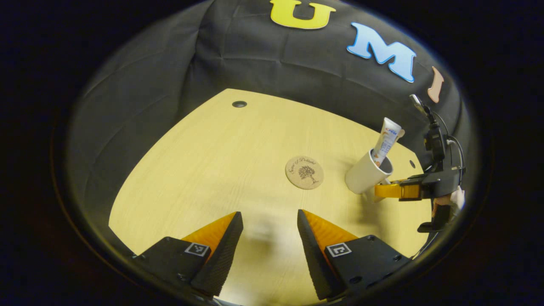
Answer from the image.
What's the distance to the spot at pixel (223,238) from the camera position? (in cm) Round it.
8 centimetres.
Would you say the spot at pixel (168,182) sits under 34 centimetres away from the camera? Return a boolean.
True
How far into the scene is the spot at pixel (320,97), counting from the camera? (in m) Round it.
0.54 metres.
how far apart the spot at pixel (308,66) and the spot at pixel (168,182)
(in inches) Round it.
25 inches.
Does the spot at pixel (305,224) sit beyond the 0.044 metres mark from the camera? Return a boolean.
True
